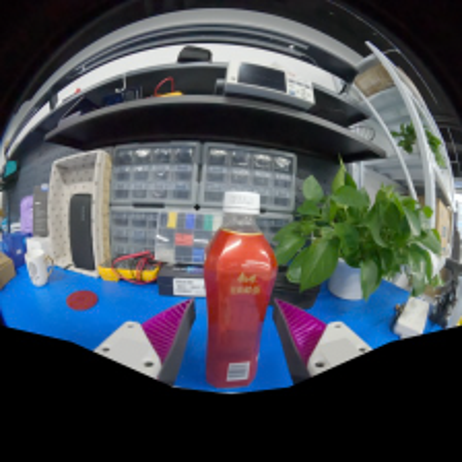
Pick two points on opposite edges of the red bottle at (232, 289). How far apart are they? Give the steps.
Real span ≈ 5.1 cm
Edges: (207, 289), (271, 289)
Span in pixels = 271 − 207 = 64 px
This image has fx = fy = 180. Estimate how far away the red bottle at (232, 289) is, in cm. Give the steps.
Depth = focal length × real span / span in pixels = 180 × 5.1 / 64 = 14.3 cm
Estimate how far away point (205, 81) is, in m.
0.474
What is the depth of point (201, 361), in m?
0.198
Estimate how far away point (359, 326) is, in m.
0.250
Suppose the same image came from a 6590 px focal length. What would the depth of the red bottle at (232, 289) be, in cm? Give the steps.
Depth = focal length × real span / span in pixels = 6590 × 5.1 / 64 = 525.1 cm
